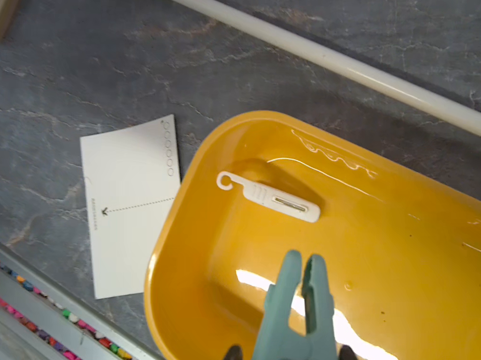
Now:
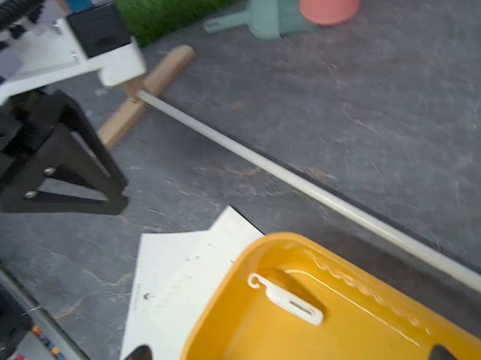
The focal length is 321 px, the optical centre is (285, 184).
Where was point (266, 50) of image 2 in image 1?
out of view
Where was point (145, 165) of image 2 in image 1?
[60, 40]
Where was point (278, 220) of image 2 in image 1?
[250, 93]
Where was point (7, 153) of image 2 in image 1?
moved
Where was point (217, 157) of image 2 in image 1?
[154, 12]
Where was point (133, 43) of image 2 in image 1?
moved
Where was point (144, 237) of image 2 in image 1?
[83, 139]
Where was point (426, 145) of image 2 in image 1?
out of view
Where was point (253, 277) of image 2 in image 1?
[222, 176]
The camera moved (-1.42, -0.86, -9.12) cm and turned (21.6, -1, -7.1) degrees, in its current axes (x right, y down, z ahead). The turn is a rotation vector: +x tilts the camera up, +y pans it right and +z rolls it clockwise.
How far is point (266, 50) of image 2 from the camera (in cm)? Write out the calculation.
Match in image 1: out of view, so can't triangulate
Depth by eye: about 50.6 cm
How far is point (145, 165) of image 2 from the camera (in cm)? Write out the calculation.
Match in image 1: (60, 40)
Lens distortion: small, but non-square pixels can throw off triangulation
Depth by eye: about 45.9 cm
